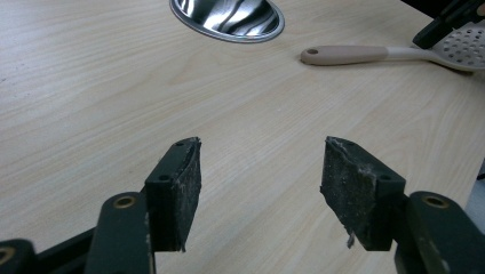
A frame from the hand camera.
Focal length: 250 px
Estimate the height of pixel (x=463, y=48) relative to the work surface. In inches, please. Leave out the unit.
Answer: 1.0
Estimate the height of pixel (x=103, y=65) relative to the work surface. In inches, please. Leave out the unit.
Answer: 0.0
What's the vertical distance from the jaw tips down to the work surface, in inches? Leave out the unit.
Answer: 2.7
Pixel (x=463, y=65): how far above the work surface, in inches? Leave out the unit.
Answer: 0.6
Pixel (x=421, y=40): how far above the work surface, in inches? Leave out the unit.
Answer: 0.9
